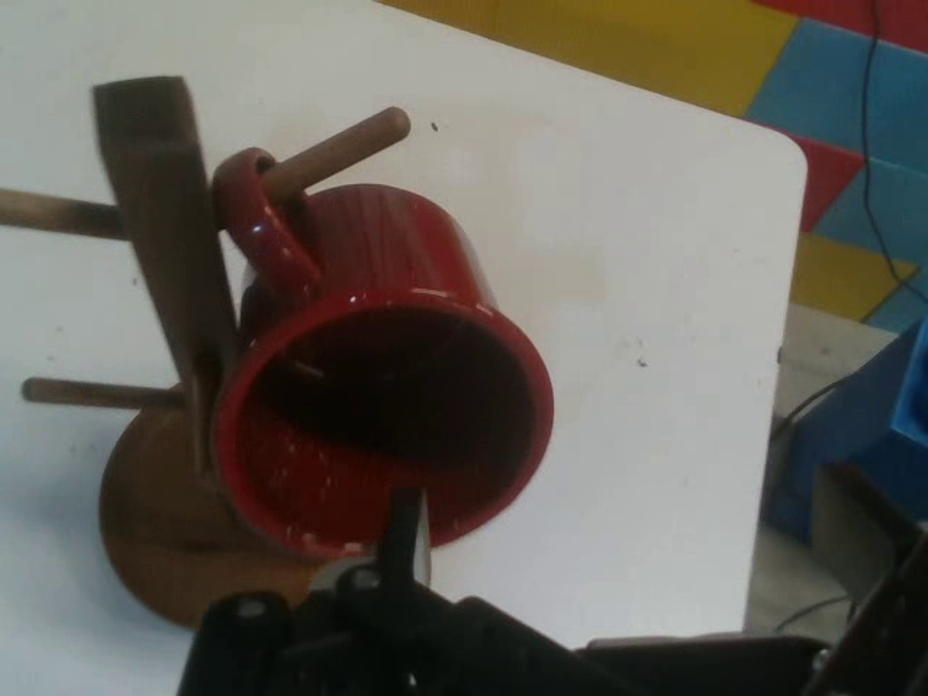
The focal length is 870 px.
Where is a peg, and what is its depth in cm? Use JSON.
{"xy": [335, 152], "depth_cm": 24.6}
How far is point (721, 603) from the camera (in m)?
0.505
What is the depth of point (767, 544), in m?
1.114
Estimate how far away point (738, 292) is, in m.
0.608
